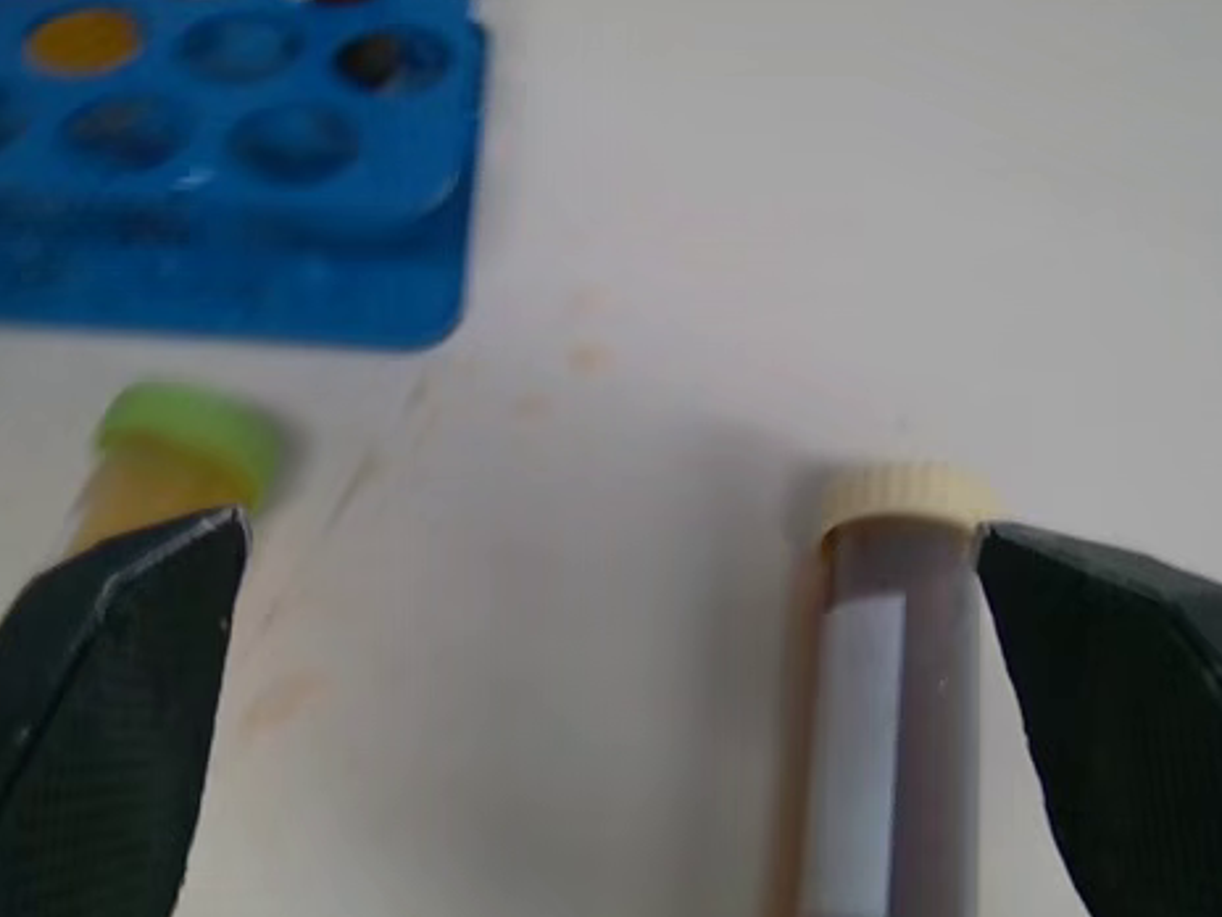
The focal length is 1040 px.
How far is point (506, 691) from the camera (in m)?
0.206
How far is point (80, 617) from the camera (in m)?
0.070
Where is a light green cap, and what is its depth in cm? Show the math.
Location: (201, 422)
Edge pixels: (112, 403), (279, 469)
Size in the image = √((279 − 112)² + (469 − 403)²) = 180 px
Real size ≈ 3.6 cm
Depth = focal length × real size ÷ size in the image = 1040 × 3.6 ÷ 180 = 20.8 cm
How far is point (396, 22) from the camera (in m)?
0.251
